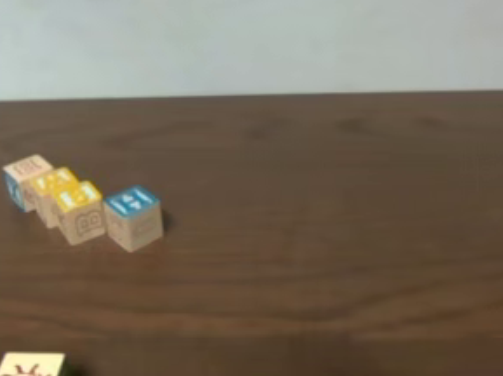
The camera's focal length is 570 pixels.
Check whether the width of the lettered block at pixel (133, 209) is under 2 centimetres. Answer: nope
